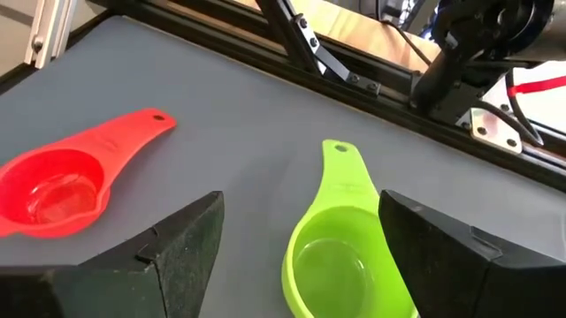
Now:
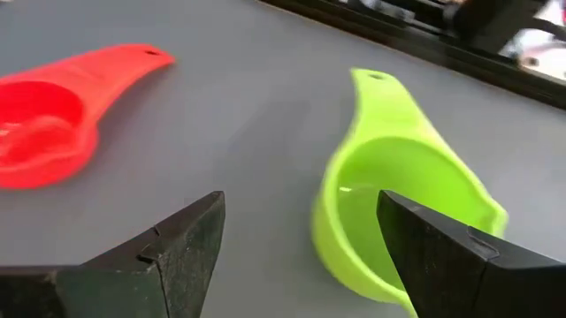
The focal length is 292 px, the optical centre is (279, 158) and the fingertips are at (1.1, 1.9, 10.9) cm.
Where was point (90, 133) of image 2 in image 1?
[106, 194]
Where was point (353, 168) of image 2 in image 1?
[312, 230]
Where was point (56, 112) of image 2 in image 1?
[83, 175]
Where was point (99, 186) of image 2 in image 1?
[110, 236]
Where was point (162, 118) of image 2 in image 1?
[163, 176]
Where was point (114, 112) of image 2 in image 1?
[125, 169]
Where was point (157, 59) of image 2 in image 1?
[163, 124]
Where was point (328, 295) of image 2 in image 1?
out of view
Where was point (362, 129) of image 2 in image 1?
[321, 199]
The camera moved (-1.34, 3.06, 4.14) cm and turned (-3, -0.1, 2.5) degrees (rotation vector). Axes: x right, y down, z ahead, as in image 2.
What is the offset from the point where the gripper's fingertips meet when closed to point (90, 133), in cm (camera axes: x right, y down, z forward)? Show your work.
In image 1: (106, 194)
Lens distortion: small
With the camera's turn undone = (106, 194) rotated by (3, 0.1, -2.5) degrees = (109, 186)
Disparity in y = 186 − 133 = 53 px
Pixels from centre = 186 − 158 = 28 px
Depth = (focal length × move down − pixels from centre × move ahead) ÷ disparity = (292 × 3.06 − 28 × 4.14) ÷ 53 = (893.52 − 115.92) ÷ 53 = 777.6 ÷ 53 = 14.7 cm
Right of the camera = (x − centre x) × depth ÷ focal length = (90 − 279) × 14.7 ÷ 292 = -9.5 cm
Down from the camera = (y − centre y) × depth ÷ focal length = (133 − 158) × 14.7 ÷ 292 = -1.3 cm
From the fingertips = (right, down, depth) − fingertips = (-9.5, -1.3, 14.7) − (1.1, 1.9, 10.9) = (-10.6, -3.2, 3.8) cm
Between the fingers? no
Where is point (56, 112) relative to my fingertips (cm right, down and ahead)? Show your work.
In image 1: (83, 175)
Lens distortion: small
With the camera's turn undone = (83, 175) rotated by (3, 0.1, -2.5) degrees = (85, 168)
Disparity in y = 168 − 112 = 56 px
Pixels from centre = 168 − 158 = 10 px
Depth = (focal length × move down − pixels from centre × move ahead) ÷ disparity = (292 × 3.06 − 10 × 4.14) ÷ 56 = (893.52 − 41.4) ÷ 56 = 852.12 ÷ 56 = 15.2 cm
Right of the camera ≈ -11.8 cm
Down from the camera ≈ -2.4 cm
From the fingertips = (right, down, depth) − fingertips = (-11.8, -2.4, 15.2) − (1.1, 1.9, 10.9) = (-12.9, -4.3, 4.3) cm
Between the fingers? no
